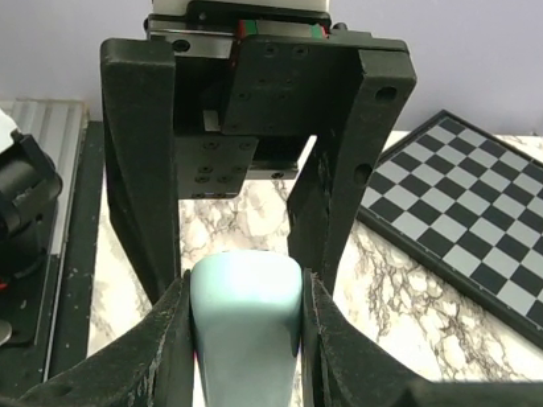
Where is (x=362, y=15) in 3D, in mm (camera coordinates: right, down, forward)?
(124, -256, 713)

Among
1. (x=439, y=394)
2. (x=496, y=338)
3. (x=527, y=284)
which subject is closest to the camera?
(x=439, y=394)

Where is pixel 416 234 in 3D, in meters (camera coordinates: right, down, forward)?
(0.175, 0.038, 0.623)

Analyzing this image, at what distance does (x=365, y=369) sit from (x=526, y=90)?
0.890m

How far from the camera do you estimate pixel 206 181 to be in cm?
23.3

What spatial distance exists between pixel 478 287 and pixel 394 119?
451mm

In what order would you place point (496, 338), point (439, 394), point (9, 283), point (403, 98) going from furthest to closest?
point (496, 338) > point (9, 283) > point (403, 98) > point (439, 394)

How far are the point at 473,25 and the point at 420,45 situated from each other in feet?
0.257

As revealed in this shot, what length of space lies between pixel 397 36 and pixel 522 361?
0.462 metres

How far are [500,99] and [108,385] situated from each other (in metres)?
0.895

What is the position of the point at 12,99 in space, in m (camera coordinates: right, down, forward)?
(-0.360, -0.144, 0.723)

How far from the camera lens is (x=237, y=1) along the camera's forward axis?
0.550ft

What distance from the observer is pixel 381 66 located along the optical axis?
17.5cm

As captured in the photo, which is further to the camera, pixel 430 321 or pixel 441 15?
pixel 441 15

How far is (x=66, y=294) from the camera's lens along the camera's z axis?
518mm

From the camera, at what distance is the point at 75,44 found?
2.249 feet

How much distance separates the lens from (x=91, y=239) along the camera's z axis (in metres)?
0.571

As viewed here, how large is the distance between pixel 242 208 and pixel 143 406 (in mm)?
568

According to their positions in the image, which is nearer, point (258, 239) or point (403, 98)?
point (403, 98)

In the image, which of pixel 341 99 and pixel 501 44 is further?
pixel 501 44

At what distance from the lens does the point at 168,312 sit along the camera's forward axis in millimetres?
115

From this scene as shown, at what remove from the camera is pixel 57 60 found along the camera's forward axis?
696mm

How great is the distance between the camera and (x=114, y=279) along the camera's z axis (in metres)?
0.537
